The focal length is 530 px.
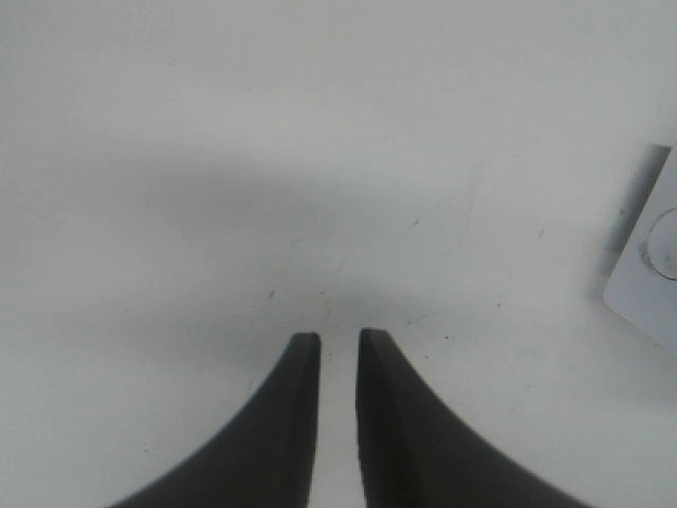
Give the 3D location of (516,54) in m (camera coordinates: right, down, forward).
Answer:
(0.083, -0.084, 0.249)

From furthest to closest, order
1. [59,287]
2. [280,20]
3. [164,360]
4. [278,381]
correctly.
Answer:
[164,360], [59,287], [280,20], [278,381]

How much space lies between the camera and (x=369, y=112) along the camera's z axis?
0.244m

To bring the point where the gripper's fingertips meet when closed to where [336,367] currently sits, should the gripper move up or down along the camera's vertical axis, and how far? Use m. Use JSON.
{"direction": "down", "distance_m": 0.043}

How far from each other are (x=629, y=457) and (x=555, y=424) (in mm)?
80

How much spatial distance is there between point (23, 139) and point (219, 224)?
85 mm

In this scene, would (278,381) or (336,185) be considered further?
(336,185)

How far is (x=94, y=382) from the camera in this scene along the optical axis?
0.263m

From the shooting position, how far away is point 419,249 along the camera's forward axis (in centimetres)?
27.7

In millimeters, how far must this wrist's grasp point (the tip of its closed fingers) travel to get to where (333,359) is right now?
175

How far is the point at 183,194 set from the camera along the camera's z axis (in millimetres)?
239

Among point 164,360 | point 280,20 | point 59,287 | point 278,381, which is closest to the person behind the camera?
point 278,381

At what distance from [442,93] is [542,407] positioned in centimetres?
21.6

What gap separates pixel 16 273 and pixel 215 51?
13.1cm

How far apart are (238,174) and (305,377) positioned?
0.523ft

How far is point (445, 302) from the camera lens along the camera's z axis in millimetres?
293

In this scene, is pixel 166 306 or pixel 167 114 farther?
pixel 166 306

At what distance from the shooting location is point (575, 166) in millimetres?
279

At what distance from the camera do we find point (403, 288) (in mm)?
284

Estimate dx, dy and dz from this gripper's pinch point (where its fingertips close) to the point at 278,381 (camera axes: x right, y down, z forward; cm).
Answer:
(-1.1, -0.5, -2.7)

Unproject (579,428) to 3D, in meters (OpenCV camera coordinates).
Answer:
(0.161, 0.130, 0.357)

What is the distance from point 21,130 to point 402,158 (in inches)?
6.45

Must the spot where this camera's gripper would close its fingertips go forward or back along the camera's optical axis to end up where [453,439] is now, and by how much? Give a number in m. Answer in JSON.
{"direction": "back", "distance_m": 0.045}

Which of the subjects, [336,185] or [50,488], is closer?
[336,185]

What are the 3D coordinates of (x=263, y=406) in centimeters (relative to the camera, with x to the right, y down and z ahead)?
(-1.2, 2.8, 8.5)

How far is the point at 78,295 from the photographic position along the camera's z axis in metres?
0.245

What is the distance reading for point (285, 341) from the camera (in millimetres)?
279
